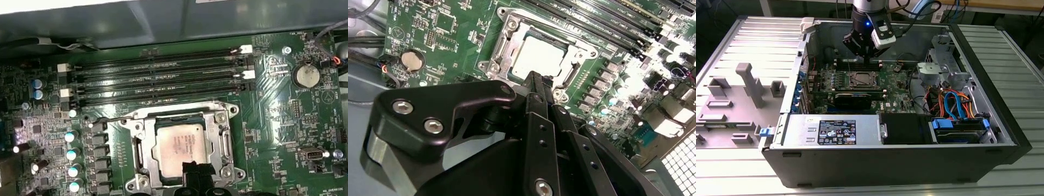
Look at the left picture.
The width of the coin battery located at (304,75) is 2cm.
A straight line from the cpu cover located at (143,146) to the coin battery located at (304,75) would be 15cm long.
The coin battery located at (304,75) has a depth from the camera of 22cm.
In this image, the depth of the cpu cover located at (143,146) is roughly 21cm.
